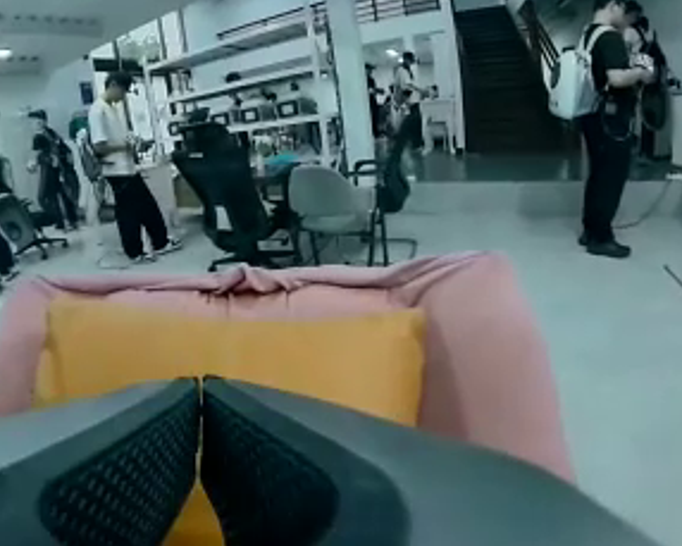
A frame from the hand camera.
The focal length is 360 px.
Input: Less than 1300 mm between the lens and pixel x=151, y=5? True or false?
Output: false
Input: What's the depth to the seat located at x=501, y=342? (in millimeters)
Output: approx. 341 mm
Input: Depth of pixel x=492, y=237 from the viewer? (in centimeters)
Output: approx. 283.6 cm
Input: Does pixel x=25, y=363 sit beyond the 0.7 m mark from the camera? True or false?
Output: false
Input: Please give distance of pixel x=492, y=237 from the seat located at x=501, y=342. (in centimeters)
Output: approx. 270.8 cm
